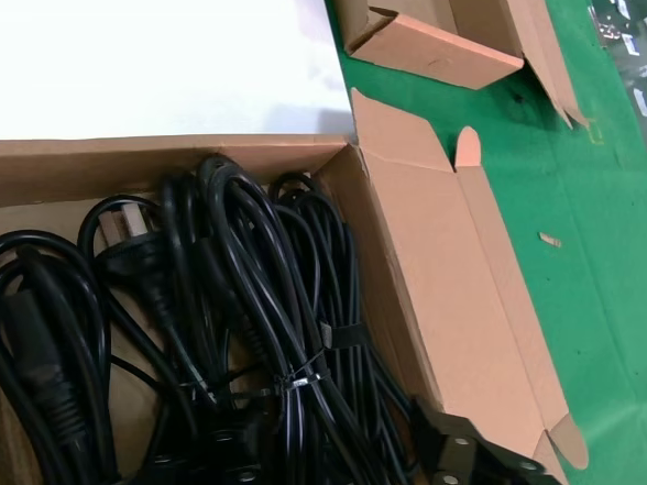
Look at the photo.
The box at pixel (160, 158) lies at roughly 18.3 centimetres from the camera.
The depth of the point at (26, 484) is 15.8 centimetres.
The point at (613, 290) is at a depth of 49.9 centimetres.
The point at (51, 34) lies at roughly 21.4 centimetres from the camera.
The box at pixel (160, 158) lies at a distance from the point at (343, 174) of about 10.8 centimetres.
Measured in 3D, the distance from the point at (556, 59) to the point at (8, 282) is 64.9 centimetres.
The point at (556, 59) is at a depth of 57.3 centimetres.
